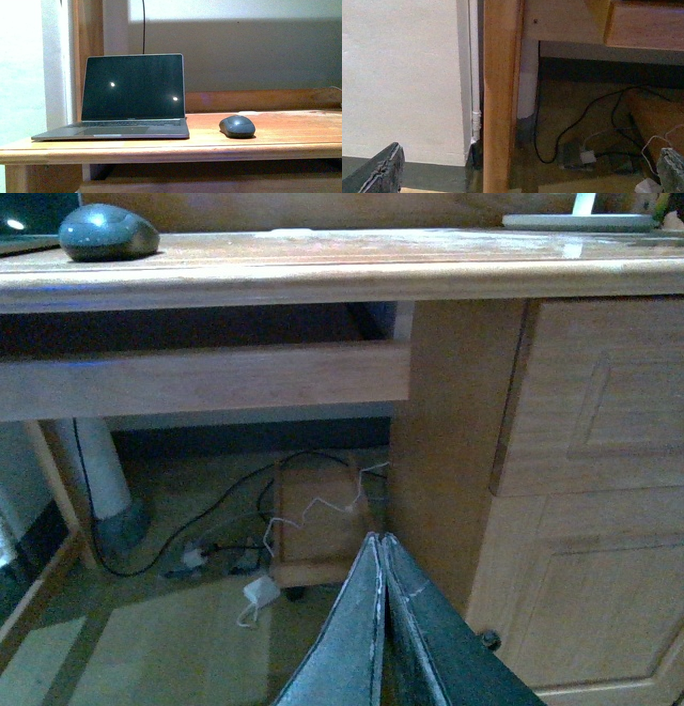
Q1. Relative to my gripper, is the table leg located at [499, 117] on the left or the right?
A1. left

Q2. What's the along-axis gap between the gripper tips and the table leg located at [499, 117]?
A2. ~282 mm

